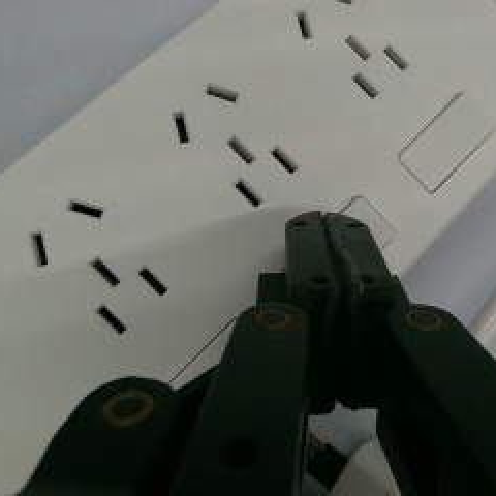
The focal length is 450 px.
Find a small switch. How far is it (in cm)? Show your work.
Pixel: (453, 137)
Edge pixels: (430, 123), (466, 160)
Size in the image = √((466 - 430)² + (160 - 123)²) = 52 px
True size ≈ 1.4 cm
Depth = focal length × true size / size in the image = 450 × 1.4 / 52 = 12.1 cm
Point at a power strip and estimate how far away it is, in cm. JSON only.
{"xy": [352, 108], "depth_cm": 12.0}
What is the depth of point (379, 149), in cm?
12.0
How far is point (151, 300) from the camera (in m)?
0.11
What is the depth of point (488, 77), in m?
0.13
